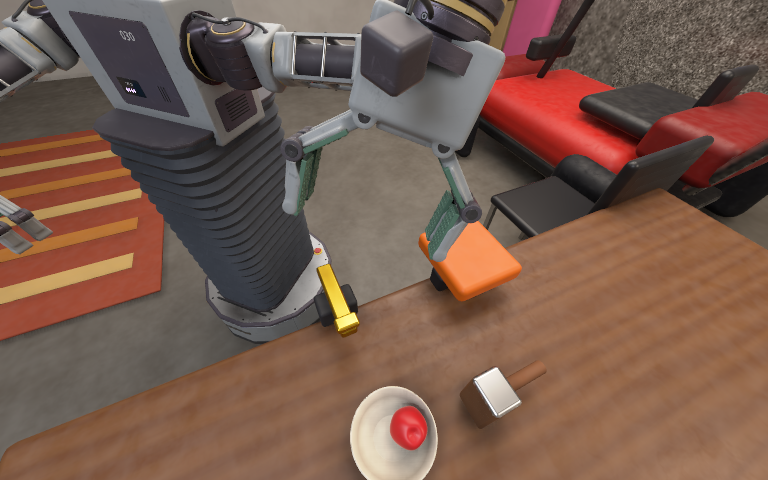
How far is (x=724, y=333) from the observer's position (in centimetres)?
68.7

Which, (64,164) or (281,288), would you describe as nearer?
(281,288)

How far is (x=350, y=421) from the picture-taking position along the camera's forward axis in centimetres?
54.6

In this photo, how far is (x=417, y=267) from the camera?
1.756 m

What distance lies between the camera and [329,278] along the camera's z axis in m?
0.650

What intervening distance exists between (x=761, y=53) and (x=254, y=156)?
12.370 ft

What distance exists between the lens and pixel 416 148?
2.665m

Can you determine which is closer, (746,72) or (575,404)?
(575,404)

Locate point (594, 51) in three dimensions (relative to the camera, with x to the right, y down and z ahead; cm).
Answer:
(236.5, -211.7, 321.8)

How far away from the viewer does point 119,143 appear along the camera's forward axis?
2.275 ft

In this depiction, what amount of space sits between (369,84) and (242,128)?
742 mm

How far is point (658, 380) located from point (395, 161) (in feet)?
7.210

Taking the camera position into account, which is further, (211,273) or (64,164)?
(64,164)

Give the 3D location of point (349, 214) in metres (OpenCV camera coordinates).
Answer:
(-0.247, -0.183, 2.051)

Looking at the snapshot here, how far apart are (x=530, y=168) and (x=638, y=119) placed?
3.017 ft

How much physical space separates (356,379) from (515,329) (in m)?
0.386

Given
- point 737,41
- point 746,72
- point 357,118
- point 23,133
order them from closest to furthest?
point 357,118 → point 746,72 → point 737,41 → point 23,133

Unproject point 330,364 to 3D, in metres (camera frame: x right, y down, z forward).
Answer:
(-0.115, 0.267, 0.614)

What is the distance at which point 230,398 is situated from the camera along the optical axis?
0.566 m

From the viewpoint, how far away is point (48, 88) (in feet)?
10.845

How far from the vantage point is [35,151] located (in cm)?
242.7

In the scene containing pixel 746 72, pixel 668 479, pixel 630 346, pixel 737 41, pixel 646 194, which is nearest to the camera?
pixel 668 479

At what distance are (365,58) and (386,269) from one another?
1632 millimetres
